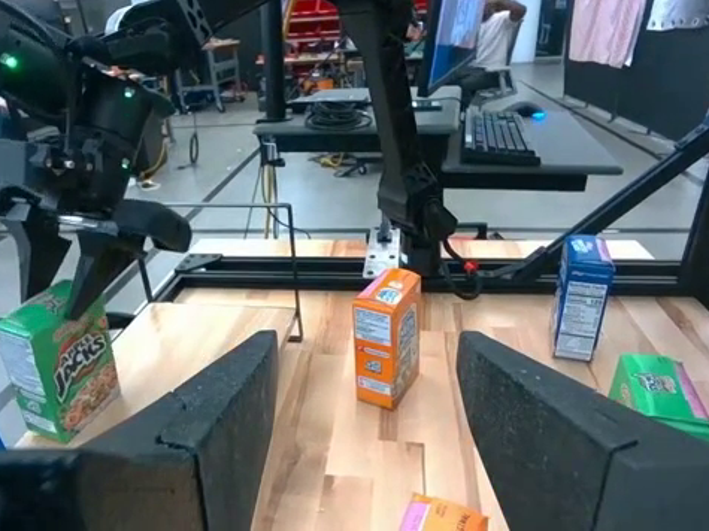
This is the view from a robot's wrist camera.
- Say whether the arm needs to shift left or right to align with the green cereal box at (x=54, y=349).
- Looks like left.
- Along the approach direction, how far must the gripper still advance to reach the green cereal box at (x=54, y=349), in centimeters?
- 25.3 centimeters more.
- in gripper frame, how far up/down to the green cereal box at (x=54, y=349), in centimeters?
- Go 14.5 centimeters down.
